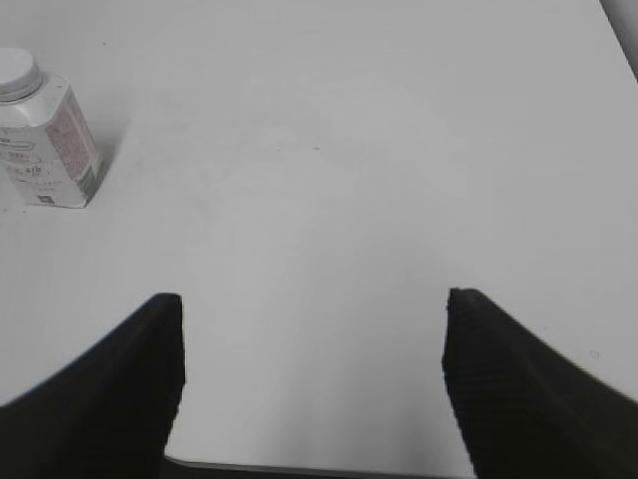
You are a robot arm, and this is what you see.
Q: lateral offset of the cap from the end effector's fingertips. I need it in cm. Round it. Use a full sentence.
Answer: The horizontal offset in the image from the tool tip to the cap is 20cm to the left.
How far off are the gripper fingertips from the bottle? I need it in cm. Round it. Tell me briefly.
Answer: The bottle sits 33cm from the gripper's fingertips.
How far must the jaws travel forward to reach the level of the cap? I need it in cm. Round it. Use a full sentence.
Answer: To be level with the cap, the gripper must still advance 27cm.
